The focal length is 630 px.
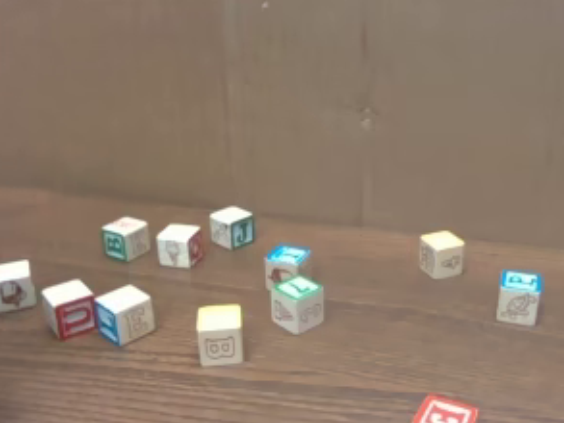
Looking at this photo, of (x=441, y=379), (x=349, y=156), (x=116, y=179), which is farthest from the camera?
(x=116, y=179)

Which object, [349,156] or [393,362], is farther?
[349,156]

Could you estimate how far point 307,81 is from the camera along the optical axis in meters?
0.622

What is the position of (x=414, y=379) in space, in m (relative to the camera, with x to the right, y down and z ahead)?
(0.089, 0.112, 0.406)

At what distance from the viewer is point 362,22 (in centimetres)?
58.1

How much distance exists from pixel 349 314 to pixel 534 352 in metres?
0.142

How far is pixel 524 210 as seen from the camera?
0.584 meters

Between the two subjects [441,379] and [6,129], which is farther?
[6,129]

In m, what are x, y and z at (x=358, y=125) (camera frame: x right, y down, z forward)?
(0.077, -0.084, 0.618)

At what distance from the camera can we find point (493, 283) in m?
0.527

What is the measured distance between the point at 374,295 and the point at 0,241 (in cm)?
38.1

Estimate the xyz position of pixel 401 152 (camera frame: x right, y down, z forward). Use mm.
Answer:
(119, -57, 611)

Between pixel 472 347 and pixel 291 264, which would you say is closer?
pixel 472 347

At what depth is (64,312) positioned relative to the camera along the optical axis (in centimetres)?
46.9

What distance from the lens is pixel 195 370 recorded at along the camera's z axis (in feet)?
1.412

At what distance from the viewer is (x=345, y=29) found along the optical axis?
0.590 metres

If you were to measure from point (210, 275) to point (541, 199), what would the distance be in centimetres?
31.7

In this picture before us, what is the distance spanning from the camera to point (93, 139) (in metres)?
0.760

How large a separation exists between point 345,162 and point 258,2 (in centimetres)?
17.5

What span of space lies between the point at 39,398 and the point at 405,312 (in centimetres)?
26.9

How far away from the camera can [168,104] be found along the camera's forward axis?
27.41 inches

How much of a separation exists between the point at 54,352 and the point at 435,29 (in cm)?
41.3

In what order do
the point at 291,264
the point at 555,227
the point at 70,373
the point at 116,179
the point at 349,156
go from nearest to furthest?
the point at 70,373
the point at 291,264
the point at 555,227
the point at 349,156
the point at 116,179
